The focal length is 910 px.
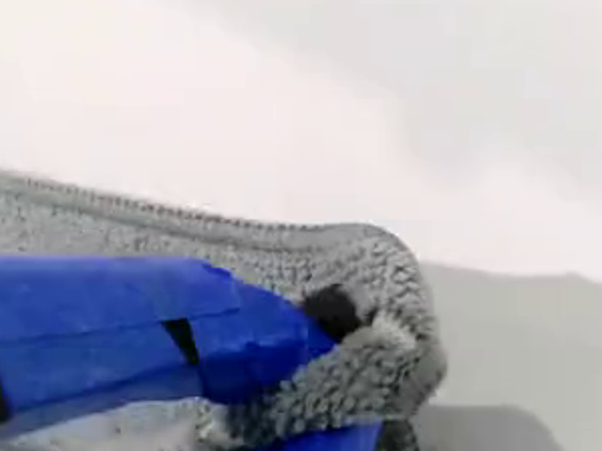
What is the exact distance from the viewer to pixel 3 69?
9.70 inches

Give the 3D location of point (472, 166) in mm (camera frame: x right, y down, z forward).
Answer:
(31, -11, 164)

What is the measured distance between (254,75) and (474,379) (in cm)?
7.7

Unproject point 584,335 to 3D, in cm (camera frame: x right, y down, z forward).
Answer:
(4.9, 1.9, 15.3)

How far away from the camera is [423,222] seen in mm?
171

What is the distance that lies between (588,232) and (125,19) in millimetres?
119

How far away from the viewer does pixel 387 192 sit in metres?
0.175

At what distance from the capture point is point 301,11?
0.185m

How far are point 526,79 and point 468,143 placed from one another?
1.6cm

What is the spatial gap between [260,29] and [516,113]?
6.0 cm

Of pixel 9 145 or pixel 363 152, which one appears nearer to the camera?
pixel 363 152

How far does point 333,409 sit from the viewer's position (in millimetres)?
121

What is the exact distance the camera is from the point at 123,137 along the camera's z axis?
220 mm

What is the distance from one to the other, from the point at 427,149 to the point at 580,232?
0.034 meters

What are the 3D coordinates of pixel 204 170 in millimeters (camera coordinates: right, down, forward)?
(-21, -12, 205)

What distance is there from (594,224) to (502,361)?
31mm

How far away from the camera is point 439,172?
0.168 metres

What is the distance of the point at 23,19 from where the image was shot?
0.786ft

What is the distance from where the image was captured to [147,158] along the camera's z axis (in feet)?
0.707
